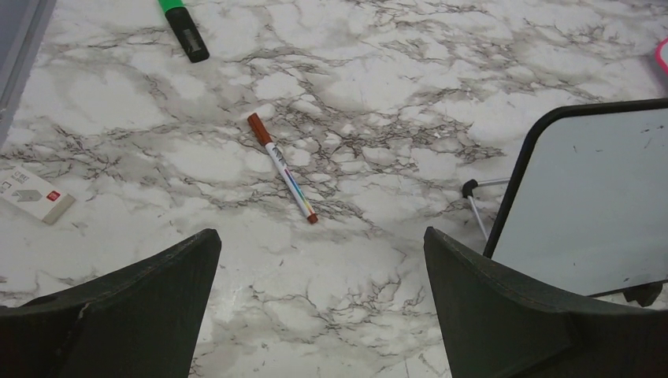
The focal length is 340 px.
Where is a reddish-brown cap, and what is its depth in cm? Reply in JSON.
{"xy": [254, 120], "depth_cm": 37.2}
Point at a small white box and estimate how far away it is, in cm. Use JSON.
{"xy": [26, 190], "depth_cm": 30.5}
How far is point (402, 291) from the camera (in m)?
0.340
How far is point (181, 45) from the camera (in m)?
0.398
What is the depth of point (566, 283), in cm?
31.5
